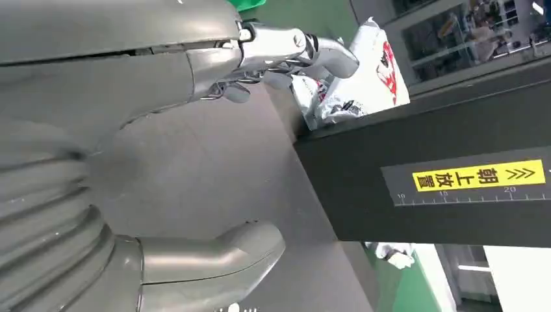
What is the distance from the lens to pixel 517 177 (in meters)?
0.208

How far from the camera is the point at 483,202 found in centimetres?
23.0

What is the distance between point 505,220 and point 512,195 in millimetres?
24

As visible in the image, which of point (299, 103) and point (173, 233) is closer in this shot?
point (173, 233)

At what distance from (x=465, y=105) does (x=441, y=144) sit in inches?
1.40

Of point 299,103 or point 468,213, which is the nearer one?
point 468,213

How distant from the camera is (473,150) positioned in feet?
0.709

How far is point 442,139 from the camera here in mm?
224

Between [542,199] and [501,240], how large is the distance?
5.1 centimetres

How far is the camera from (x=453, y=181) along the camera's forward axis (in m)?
0.235

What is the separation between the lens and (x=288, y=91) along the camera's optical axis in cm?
33.3

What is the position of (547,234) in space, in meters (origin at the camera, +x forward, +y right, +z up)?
(0.216, 0.211, -0.060)

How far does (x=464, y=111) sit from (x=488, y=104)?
15 millimetres

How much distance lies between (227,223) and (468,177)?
200 mm

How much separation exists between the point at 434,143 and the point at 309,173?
132mm

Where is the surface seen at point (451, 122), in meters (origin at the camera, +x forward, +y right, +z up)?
(0.215, 0.136, 0.027)

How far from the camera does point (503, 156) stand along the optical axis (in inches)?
8.13

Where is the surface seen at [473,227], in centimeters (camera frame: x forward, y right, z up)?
(24.5, 17.4, -6.1)

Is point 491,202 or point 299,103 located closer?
point 491,202

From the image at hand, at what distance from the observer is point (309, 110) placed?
34.3 centimetres

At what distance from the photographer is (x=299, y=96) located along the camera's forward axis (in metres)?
0.338
